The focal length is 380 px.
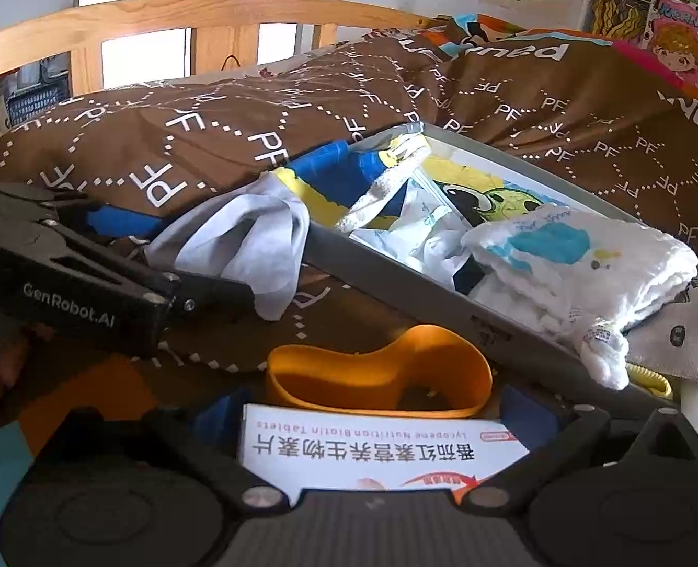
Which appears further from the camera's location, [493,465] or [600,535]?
[493,465]

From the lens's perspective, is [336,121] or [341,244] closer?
[341,244]

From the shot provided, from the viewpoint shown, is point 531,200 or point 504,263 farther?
point 531,200

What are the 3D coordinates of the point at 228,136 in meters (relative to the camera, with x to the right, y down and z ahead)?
(-0.092, -0.110, 0.267)

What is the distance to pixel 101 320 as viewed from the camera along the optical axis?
0.335 ft

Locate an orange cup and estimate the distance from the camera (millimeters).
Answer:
[382,372], 161 millimeters

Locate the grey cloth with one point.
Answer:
(246, 246)

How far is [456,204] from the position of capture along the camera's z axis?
13.22 inches

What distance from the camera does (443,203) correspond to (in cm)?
24.7

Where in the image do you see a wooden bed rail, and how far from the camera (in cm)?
(188, 16), 40.6 cm

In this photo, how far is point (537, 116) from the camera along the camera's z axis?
0.43 m

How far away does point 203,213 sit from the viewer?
198 millimetres

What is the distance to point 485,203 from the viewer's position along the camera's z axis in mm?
346

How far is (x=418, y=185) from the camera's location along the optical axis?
0.25 m

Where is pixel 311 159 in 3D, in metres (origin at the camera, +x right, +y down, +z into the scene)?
(-0.029, -0.094, 0.284)

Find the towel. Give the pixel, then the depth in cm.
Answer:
[580, 262], 18.9 cm

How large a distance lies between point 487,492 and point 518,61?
0.65 meters

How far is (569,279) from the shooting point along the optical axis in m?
0.18

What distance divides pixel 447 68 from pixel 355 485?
621 millimetres

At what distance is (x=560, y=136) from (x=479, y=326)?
36.6 cm

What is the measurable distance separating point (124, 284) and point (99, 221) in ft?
0.41

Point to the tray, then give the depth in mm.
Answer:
[408,288], 208 mm

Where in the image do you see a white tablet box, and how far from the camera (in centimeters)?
(382, 456), 11.8 centimeters
